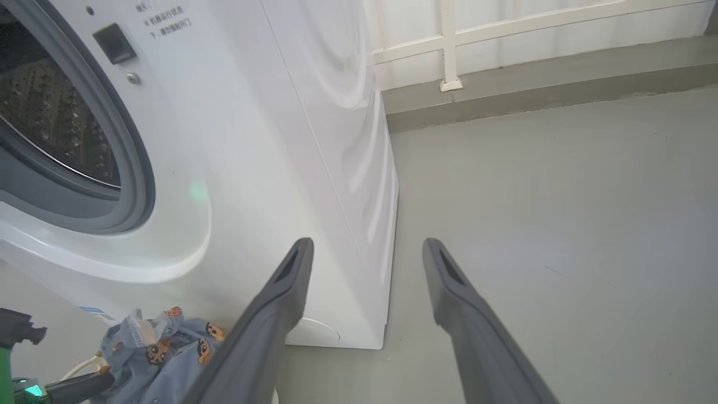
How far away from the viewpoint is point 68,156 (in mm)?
378

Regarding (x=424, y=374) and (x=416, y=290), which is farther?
(x=416, y=290)

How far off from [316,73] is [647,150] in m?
0.72

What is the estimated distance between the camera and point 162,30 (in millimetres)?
138

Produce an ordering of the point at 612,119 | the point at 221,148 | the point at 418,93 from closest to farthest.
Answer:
the point at 221,148, the point at 612,119, the point at 418,93

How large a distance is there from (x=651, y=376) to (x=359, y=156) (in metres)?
0.43

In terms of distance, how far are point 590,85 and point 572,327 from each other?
26.45 inches

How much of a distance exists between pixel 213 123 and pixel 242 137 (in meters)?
0.02

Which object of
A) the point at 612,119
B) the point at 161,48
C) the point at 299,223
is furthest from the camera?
the point at 612,119

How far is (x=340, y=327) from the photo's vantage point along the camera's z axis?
350 mm

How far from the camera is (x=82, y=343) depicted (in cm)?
57.1

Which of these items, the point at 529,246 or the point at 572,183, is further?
the point at 572,183

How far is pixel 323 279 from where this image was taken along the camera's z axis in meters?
0.27

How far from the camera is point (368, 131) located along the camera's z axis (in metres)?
0.40

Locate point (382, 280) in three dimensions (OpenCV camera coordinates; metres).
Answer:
(0.036, 0.121, 0.414)

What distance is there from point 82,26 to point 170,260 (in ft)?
0.81

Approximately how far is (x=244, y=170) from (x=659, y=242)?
0.60 m

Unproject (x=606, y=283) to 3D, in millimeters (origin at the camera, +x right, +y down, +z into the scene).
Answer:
(363, 122, 394)

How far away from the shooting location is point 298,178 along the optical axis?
19.2cm

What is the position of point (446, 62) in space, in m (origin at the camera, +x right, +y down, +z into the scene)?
(0.260, -0.407, 0.819)

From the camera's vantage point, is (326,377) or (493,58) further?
(493,58)

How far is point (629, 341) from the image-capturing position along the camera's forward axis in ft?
1.09

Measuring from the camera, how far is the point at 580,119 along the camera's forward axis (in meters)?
0.69
